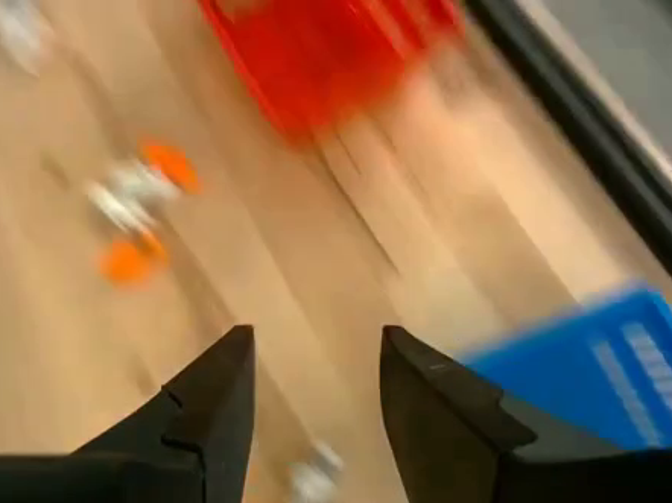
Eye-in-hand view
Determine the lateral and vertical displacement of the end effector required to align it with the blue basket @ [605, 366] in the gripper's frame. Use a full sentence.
It's 14.8 cm to the right and 7.2 cm down in the gripper's frame.
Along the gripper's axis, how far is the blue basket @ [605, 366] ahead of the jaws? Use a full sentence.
Along the tool axis, the blue basket @ [605, 366] sits beyond the tool tip by 11.2 cm.
